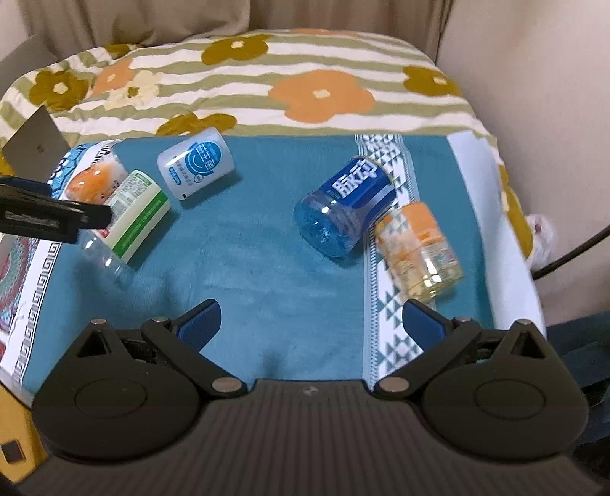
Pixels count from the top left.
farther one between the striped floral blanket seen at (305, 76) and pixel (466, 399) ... The striped floral blanket seen at (305, 76).
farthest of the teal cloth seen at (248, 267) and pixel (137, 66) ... Pixel (137, 66).
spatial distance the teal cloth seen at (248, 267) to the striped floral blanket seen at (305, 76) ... 68.8 cm.
